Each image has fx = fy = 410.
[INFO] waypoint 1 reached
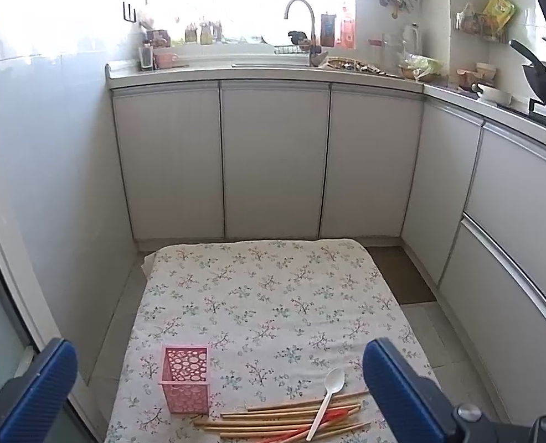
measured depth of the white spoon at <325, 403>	19.2 inches
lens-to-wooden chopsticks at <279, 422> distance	18.5 inches
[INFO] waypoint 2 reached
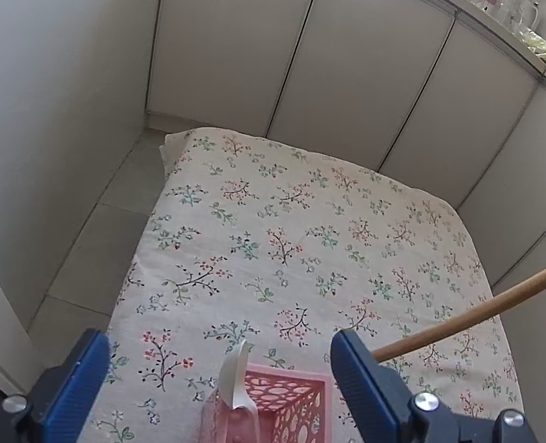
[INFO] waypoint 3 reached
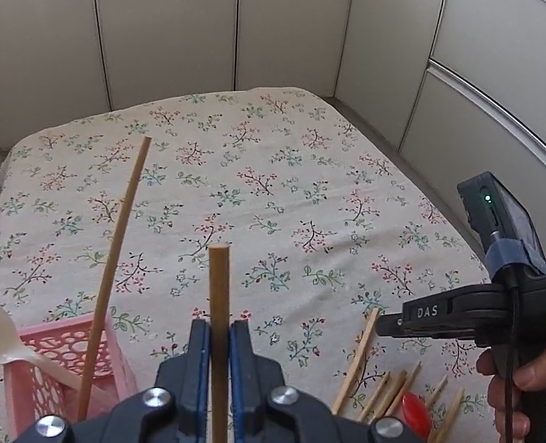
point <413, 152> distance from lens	36.3 inches
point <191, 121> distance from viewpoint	20.2 inches
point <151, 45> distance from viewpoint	31.6 inches
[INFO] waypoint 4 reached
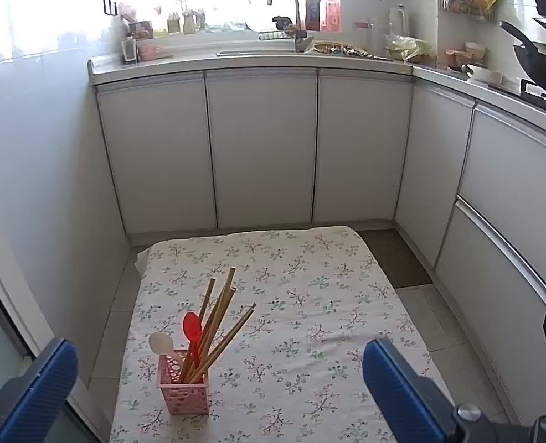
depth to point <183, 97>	42.2 inches
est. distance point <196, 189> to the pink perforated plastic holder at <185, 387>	36.1 inches
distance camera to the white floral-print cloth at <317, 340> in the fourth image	24.4 inches
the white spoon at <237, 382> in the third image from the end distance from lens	6.3 inches
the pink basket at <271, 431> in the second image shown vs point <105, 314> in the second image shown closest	The pink basket at <271, 431> in the second image shown
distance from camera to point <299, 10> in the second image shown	29.8 inches
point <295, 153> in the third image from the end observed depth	22.9 inches
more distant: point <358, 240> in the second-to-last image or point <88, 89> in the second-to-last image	Point <88, 89> in the second-to-last image
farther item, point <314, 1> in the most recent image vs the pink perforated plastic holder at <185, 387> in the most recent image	Point <314, 1> in the most recent image
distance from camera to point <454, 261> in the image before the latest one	15.1 inches
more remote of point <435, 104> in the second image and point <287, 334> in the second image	Point <435, 104> in the second image
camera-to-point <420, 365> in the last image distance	22.1 inches
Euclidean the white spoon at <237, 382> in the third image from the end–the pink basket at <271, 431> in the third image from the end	5.4 inches
